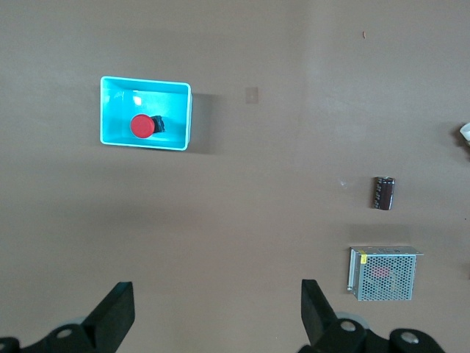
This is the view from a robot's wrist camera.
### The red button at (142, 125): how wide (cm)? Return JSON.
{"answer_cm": 3.9}

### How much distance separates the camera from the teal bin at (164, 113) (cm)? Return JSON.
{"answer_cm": 53.7}

